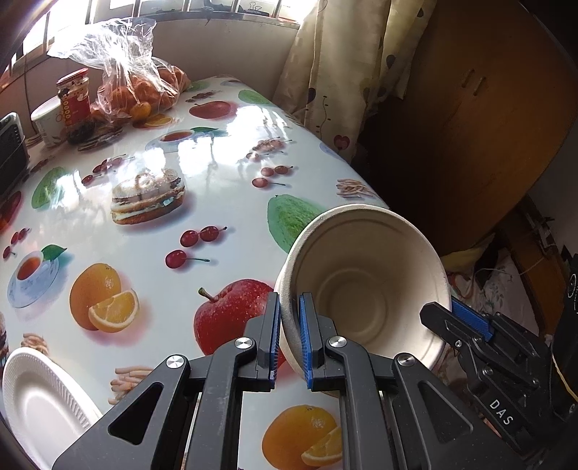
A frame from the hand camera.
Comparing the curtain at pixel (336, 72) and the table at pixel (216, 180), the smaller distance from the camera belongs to the table.
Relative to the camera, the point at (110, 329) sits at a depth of 13.0 centimeters.
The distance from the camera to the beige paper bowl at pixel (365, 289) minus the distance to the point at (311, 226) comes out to 4.1 centimeters.
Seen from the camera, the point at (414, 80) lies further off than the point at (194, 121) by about 28.8 centimeters.
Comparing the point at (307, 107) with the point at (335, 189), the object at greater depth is the point at (307, 107).
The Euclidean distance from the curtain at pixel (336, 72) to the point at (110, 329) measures 61.5 centimeters.
